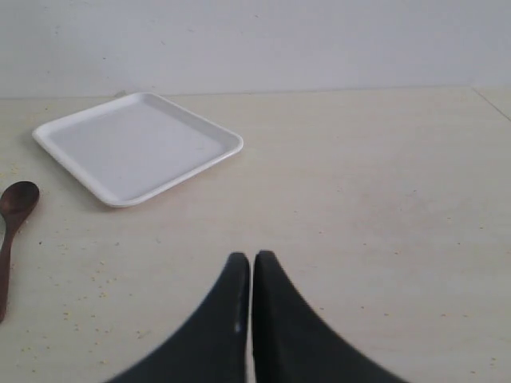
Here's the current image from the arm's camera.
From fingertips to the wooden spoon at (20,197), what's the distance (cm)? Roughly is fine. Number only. 40
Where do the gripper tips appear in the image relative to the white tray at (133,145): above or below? below
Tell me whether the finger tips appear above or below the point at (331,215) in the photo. below
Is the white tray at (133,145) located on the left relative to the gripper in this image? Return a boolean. true
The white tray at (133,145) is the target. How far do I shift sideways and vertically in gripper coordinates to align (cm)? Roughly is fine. 16 to the left / 8 down
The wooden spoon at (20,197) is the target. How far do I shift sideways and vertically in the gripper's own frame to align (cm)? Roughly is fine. 25 to the left / 10 down
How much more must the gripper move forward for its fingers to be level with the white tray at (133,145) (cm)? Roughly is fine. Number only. 41
